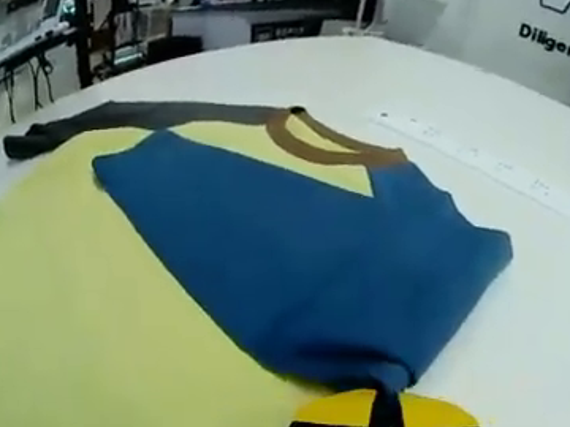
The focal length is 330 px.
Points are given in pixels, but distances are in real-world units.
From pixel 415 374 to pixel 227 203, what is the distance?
0.493 ft

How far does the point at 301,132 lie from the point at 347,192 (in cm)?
9.9

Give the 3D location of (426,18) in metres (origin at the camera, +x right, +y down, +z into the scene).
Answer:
(0.771, -1.230, 1.666)

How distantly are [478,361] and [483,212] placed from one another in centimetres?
12.9

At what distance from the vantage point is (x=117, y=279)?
168 mm

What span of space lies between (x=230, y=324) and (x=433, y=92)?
466 mm

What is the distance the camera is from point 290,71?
498 mm

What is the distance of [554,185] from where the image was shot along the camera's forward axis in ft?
0.82

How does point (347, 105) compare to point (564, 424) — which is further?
point (347, 105)

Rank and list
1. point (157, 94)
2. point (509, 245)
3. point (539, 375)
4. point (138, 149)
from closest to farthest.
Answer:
point (539, 375) < point (509, 245) < point (138, 149) < point (157, 94)

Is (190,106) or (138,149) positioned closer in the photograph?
(138,149)

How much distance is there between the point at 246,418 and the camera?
0.366 ft

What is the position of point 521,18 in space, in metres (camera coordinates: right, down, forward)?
(1.501, -1.442, 1.600)

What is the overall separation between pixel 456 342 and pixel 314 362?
0.07 m

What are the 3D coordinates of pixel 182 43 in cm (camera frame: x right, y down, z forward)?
(-85.0, -125.9, 222.4)

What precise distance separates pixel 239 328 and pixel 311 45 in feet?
2.40

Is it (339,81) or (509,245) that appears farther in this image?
(339,81)

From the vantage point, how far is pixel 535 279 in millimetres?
160

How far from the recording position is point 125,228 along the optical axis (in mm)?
201

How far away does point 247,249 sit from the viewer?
181 millimetres

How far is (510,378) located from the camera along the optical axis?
113 millimetres

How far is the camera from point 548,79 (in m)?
1.64

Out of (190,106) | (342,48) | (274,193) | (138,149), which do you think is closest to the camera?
(274,193)
